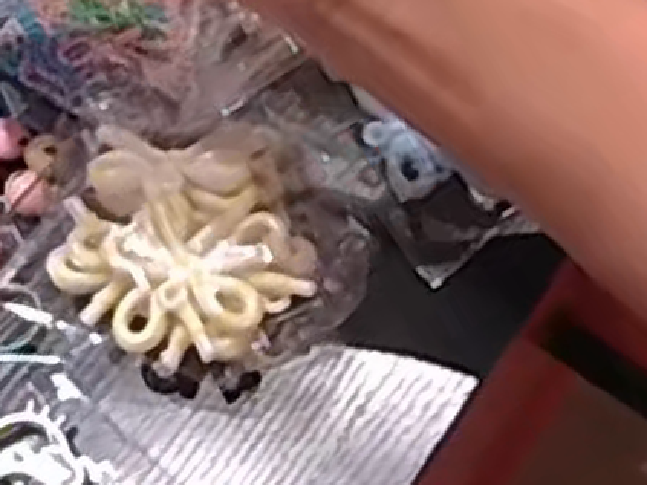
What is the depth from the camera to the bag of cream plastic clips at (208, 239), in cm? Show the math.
Edges: (44, 263), (370, 261)
Physical size parallel to the image plane ~ 9.2 cm
Size in the image = sqrt((370 - 44)**2 + (263 - 261)**2) = 326 px
Focal length ~ 1200 px
Distance from the camera = focal length * physical size / size in the image = 1200 * 9.2 / 326 = 33.9 cm
